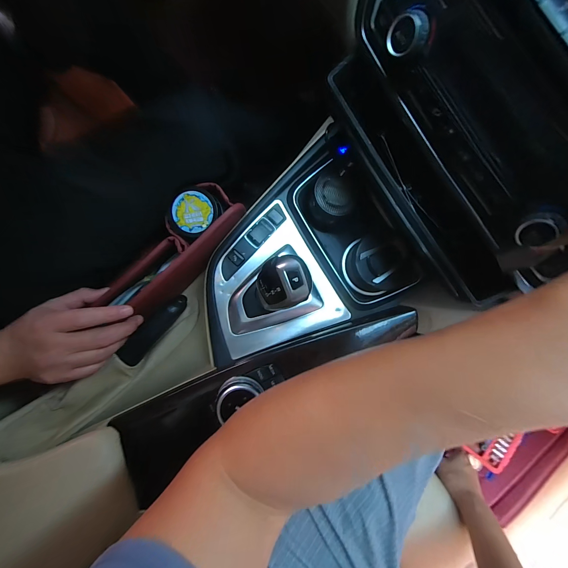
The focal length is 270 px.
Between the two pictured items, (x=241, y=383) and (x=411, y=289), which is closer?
(x=241, y=383)

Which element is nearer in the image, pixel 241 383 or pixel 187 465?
pixel 187 465

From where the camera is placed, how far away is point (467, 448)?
26.21 inches

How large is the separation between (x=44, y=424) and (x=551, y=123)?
0.559m

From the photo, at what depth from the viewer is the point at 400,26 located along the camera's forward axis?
7.38 inches

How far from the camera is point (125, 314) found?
12.32 inches

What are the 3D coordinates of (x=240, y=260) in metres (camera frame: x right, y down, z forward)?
(-0.058, -0.032, 0.362)

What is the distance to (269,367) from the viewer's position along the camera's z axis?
33.5 centimetres

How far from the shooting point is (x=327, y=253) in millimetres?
382

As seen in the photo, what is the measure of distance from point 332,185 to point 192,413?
394mm

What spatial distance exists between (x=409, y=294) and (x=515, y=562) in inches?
15.12

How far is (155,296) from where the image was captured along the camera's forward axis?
0.333 metres

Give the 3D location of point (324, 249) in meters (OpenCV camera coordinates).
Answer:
(0.058, -0.049, 0.383)

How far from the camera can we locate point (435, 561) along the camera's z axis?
454 millimetres

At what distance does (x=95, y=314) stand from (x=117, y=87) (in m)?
0.437

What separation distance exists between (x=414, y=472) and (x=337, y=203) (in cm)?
34.3

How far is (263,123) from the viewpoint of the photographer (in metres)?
0.667

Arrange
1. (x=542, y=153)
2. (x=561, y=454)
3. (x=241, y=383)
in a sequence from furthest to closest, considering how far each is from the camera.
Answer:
(x=561, y=454) > (x=241, y=383) > (x=542, y=153)

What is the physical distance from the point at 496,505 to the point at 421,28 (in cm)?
91.4

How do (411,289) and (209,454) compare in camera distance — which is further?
(411,289)

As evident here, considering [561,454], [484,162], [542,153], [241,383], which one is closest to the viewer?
[542,153]

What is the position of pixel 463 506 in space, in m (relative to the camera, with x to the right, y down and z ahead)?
(0.294, 0.366, 0.446)

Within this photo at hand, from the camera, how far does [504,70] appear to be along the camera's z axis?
0.168m
